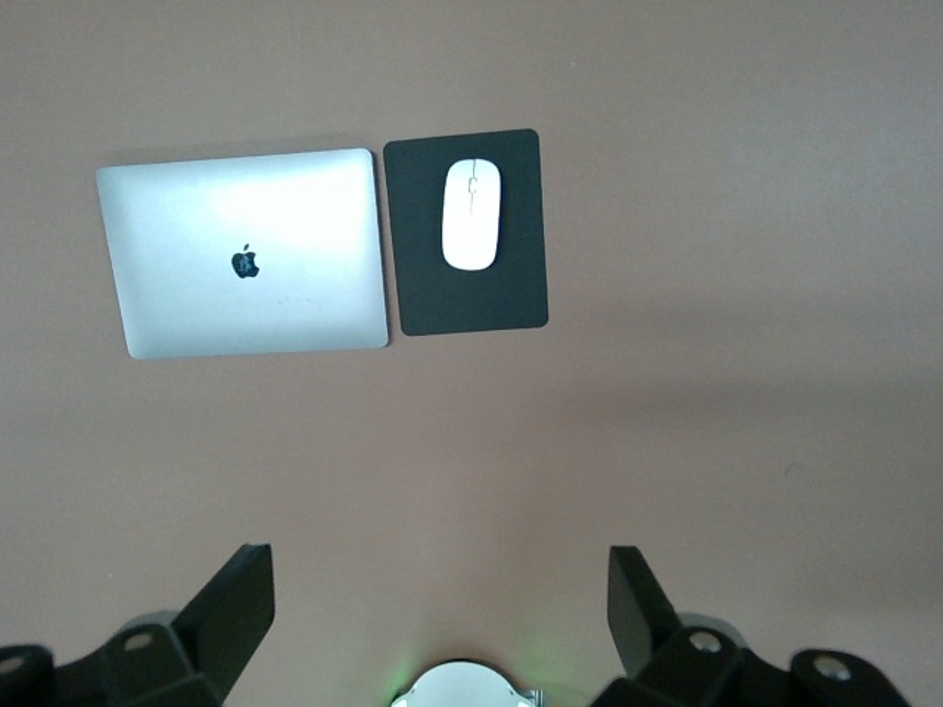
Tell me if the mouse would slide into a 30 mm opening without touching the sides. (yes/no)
no

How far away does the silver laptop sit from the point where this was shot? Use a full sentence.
Along the camera's viewing axis, the silver laptop is 621 mm out.

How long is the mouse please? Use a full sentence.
The actual length of the mouse is close to 115 mm.

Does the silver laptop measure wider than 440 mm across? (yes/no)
no

